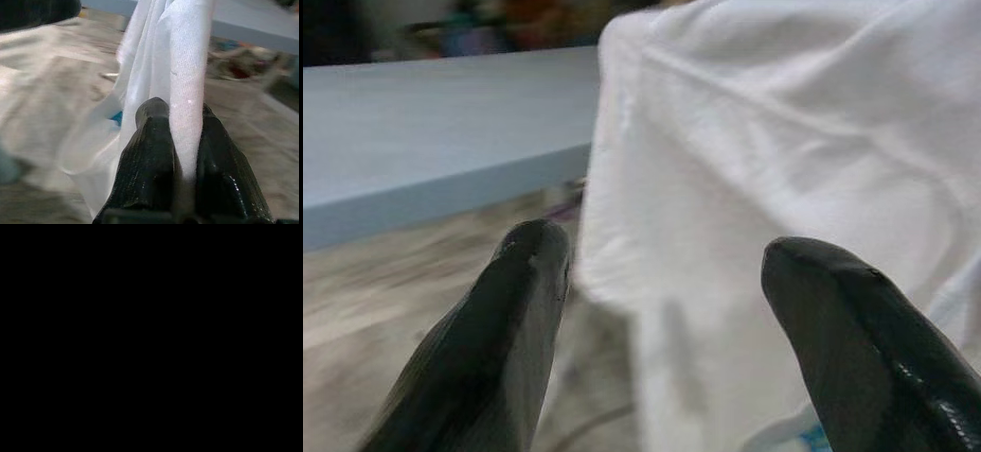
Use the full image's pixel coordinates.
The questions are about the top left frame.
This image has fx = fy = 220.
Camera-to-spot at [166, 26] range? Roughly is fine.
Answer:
The depth is 8 centimetres.
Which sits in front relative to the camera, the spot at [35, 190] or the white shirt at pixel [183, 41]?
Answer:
The white shirt at pixel [183, 41] is the nearer one.
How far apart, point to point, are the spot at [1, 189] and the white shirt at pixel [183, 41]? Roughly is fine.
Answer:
My estimate is 103 centimetres.
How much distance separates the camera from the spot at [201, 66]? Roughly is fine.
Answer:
Its depth is about 7 centimetres.
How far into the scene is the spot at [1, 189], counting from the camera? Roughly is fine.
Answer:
87 centimetres, roughly.
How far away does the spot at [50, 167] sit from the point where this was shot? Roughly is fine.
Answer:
I'd estimate 95 centimetres.
